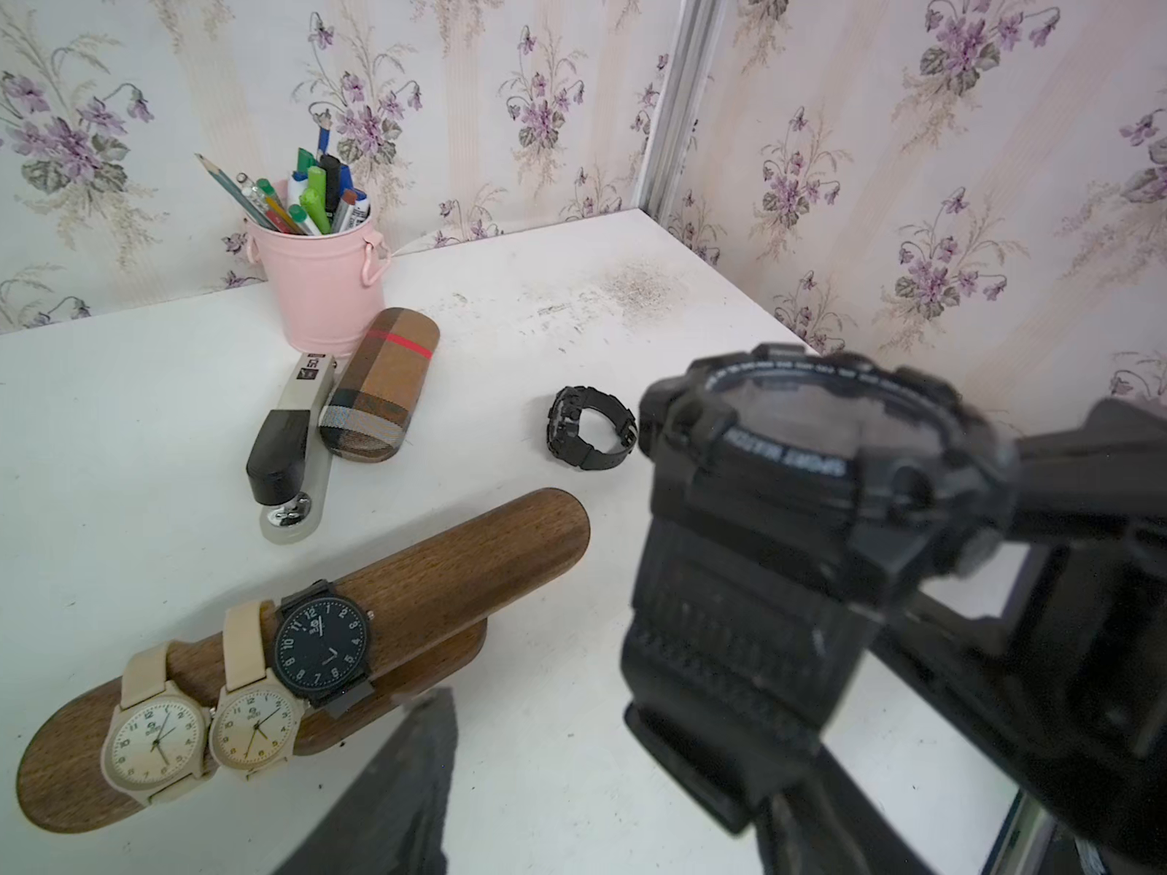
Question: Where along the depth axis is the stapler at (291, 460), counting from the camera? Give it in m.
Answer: 0.32 m.

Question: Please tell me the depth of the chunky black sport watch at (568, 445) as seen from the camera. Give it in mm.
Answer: 407 mm.

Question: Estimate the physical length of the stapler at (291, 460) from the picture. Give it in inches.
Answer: 6 in.

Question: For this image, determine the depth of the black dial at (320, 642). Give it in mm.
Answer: 225 mm.

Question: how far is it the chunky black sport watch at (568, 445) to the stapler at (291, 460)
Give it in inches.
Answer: 8 in.

